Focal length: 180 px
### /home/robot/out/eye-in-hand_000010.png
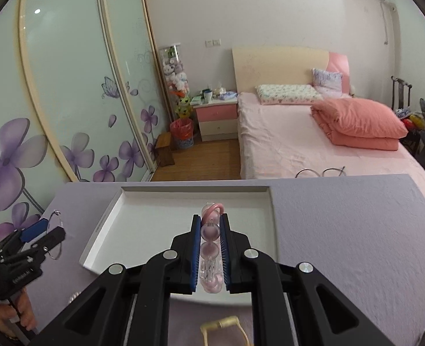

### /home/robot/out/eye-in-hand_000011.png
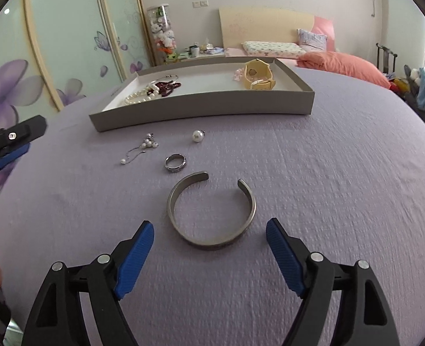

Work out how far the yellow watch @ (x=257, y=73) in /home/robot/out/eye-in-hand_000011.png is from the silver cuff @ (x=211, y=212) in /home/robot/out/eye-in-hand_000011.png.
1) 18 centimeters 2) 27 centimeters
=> 2
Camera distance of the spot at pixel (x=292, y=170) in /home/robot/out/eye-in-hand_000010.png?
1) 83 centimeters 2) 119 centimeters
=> 1
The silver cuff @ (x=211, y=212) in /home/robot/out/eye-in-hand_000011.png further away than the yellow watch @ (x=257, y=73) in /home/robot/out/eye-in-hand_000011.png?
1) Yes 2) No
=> 2
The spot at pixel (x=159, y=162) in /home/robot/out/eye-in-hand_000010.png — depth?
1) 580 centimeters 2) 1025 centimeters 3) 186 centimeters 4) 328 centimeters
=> 3
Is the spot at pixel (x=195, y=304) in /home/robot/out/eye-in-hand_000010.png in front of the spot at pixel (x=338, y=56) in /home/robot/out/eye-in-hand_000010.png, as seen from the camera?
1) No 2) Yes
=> 2
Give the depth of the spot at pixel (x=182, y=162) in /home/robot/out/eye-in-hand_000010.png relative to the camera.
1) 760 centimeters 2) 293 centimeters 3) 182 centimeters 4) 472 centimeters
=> 3
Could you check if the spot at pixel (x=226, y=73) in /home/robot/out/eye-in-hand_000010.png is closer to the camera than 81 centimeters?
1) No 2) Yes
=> 1
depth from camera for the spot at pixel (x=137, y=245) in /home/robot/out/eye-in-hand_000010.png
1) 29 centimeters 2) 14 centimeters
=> 1
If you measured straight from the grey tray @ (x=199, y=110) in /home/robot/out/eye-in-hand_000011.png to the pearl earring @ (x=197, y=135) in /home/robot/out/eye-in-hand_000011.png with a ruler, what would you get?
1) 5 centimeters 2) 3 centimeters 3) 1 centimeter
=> 1
